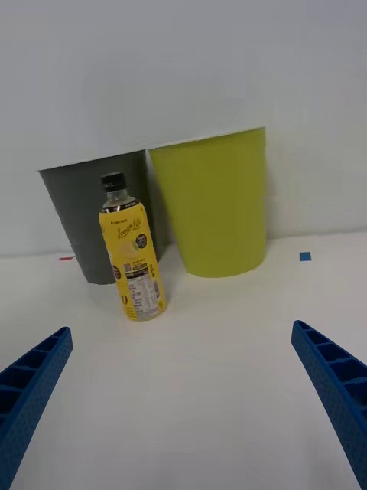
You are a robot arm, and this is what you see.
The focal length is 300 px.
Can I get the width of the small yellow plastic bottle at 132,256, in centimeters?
6.0
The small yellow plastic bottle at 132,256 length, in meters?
0.187
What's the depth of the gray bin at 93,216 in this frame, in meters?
0.511
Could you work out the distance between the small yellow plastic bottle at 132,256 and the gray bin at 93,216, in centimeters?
15.7
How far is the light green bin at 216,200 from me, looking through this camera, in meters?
0.460
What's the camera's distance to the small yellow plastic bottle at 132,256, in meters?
0.396
